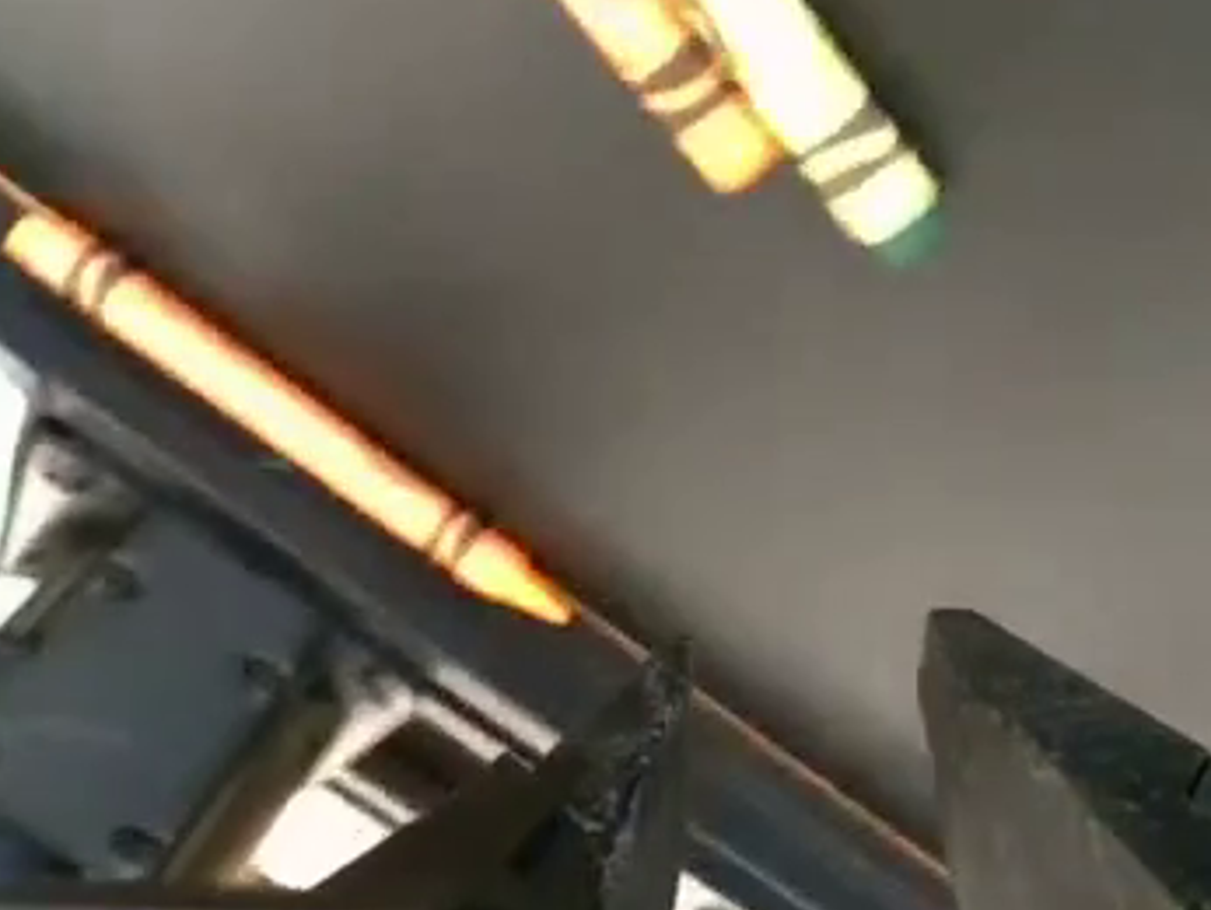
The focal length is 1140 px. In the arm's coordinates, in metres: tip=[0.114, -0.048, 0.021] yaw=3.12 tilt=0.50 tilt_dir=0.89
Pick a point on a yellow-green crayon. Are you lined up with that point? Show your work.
Yellow-green crayon: at (824, 120)
Where the gripper would land: (857, 434)
Error right in the picture: about -0.006 m
Error up in the picture: about 0.042 m
Picture right, in the arm's axes = (cos(yaw), sin(yaw)) = (cos(3.12), sin(3.12)) = (-1.000, 0.022)
Picture up, in the arm's axes = (-sin(yaw), cos(yaw)) = (-0.022, -1.000)
Move = error right * picture right + error up * picture up = -0.006 * (-1.000, 0.022) + 0.042 * (-0.022, -1.000) = (0.005, -0.042) m
Target = tip + move = (0.114, -0.048) + (0.005, -0.042) = (0.119, -0.090) m
Distance to move = sqrt(0.005^2 + (-0.042)^2) = 0.042 m
Lined up (within 0.02 m)? 0.042 >= 0.02, so no
